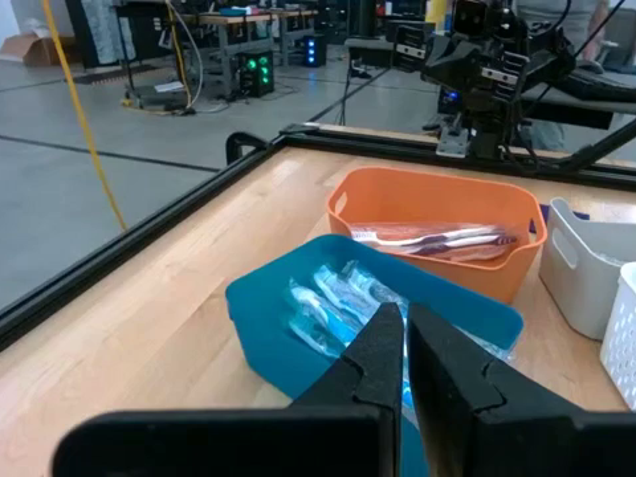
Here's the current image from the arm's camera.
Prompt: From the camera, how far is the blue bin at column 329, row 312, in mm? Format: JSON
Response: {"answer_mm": 308}

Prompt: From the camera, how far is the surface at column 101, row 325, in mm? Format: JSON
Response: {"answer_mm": 385}

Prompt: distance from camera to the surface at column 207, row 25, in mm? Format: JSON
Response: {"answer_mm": 4813}

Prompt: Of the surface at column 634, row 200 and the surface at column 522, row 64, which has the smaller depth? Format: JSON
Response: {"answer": "surface at column 522, row 64"}

